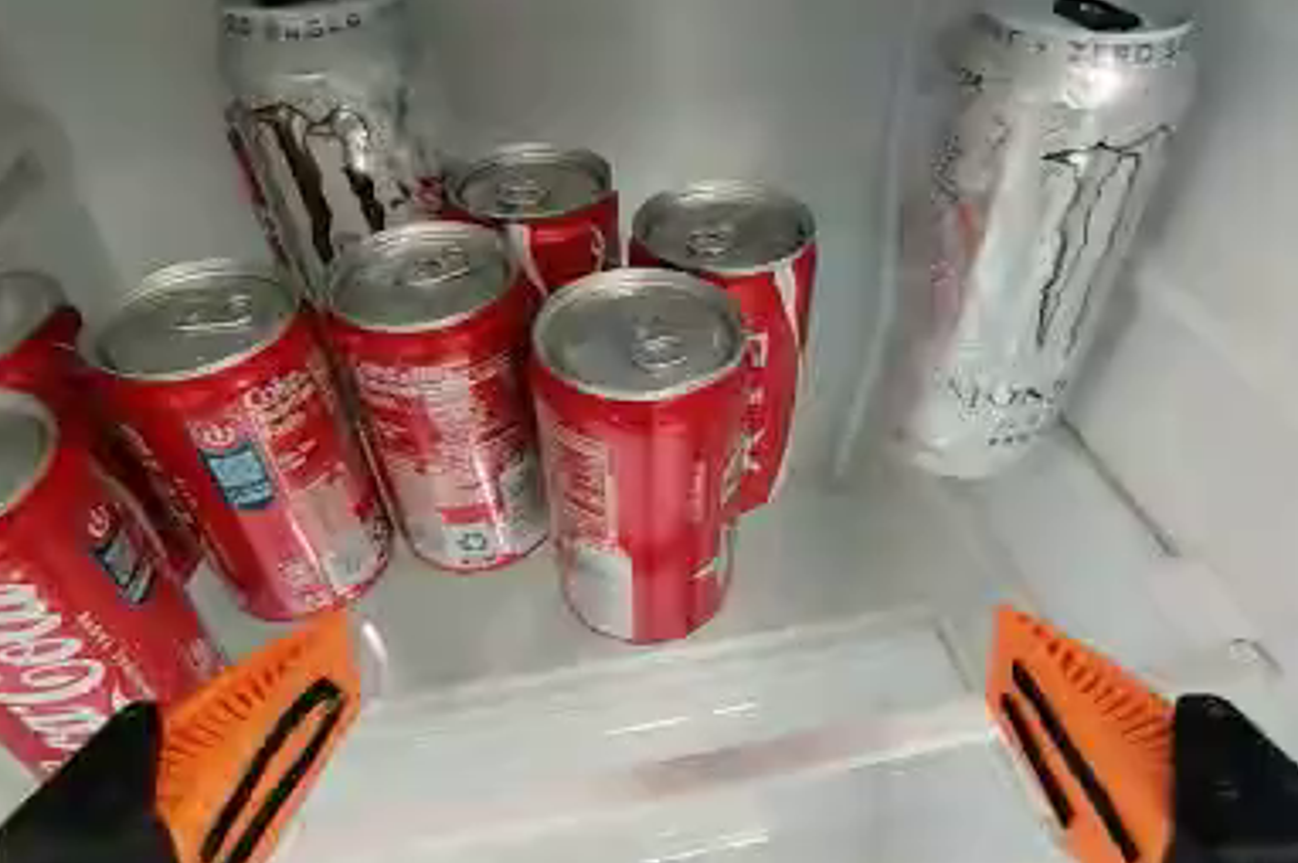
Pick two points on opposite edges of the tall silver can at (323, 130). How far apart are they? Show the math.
Physical span ~ 5.9 cm
Edges: (235, 150), (410, 111)
Apparent span = sqrt((410 - 235)**2 + (150 - 111)**2) = 179 px
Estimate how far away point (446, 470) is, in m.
0.239
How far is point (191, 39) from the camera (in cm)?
31.9
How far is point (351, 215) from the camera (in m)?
0.259
